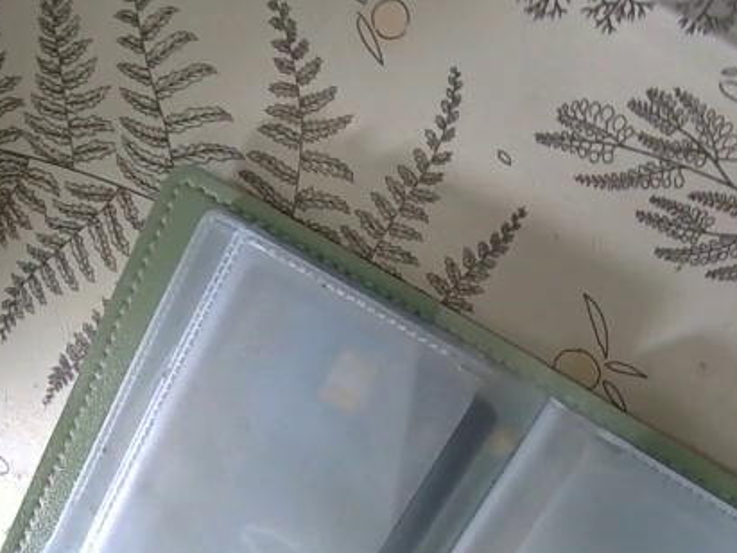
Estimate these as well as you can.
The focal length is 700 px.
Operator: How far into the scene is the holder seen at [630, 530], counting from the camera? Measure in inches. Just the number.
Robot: 4.6
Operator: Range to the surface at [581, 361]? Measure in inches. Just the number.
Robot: 5.0
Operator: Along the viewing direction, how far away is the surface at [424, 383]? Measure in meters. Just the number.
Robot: 0.125
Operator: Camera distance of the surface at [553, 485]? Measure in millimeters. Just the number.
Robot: 121
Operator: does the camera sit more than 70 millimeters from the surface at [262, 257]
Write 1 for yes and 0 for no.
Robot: 1
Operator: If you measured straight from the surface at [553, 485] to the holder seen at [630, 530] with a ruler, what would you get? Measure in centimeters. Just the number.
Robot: 1.5
